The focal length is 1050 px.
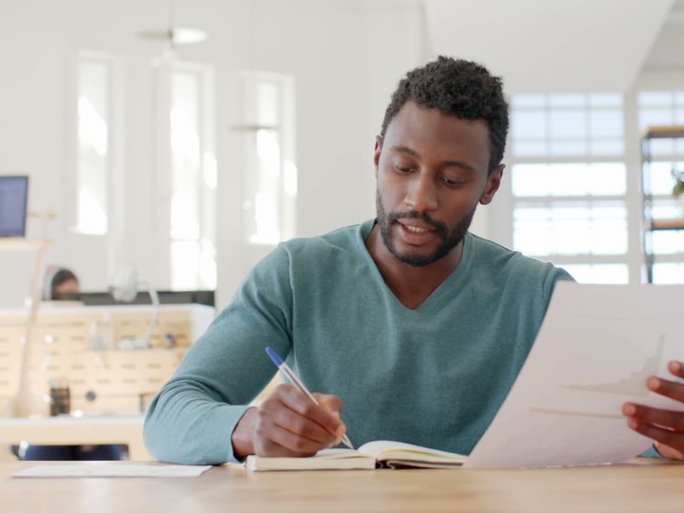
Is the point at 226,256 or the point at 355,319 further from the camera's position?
the point at 226,256

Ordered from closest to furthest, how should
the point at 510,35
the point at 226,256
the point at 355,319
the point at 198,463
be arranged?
the point at 198,463
the point at 355,319
the point at 510,35
the point at 226,256

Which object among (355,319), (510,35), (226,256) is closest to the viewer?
(355,319)

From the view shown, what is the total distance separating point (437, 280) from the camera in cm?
142

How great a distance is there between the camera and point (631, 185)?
29.0 feet

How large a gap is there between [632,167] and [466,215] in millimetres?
7835

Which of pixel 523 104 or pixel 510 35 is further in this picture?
pixel 523 104

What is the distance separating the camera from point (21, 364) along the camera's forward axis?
3.39 meters

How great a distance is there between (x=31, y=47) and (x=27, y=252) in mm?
1409

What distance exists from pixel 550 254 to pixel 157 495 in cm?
818

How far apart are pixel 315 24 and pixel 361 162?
3.79 feet

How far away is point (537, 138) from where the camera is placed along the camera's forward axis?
8.91 m

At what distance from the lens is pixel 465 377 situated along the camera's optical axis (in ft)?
4.37

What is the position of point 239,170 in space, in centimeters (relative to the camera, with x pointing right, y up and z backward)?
(-75, 63, -776)

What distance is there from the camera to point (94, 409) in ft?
10.9

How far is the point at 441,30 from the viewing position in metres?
6.53

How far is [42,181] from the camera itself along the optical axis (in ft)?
23.7

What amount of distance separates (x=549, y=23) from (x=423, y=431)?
5.37 meters

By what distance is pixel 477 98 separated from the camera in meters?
1.38

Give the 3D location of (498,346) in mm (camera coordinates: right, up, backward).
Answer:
(203, -116, -1362)

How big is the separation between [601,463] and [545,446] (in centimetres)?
12

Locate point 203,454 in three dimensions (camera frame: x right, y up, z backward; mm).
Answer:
(-144, -207, -1102)

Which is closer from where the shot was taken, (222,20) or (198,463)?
(198,463)
